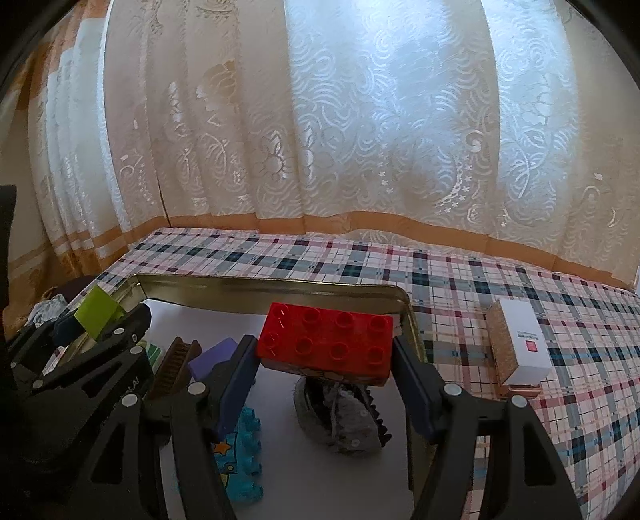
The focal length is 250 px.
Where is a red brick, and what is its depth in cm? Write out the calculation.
Position in the image: (326, 340)
Opposite edges: (259, 336), (391, 352)
Size in the image = sqrt((391 - 259)^2 + (352 - 336)^2) = 133 px
Physical size ≈ 6.0 cm
Depth = focal length * physical size / size in the image = 250 * 6.0 / 133 = 11.3 cm
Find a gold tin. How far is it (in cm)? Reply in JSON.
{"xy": [279, 288], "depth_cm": 20.8}
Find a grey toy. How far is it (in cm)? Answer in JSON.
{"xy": [340, 416], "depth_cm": 11.9}
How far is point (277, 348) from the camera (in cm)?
10.6
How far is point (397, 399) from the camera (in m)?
0.15
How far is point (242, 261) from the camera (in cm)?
32.6
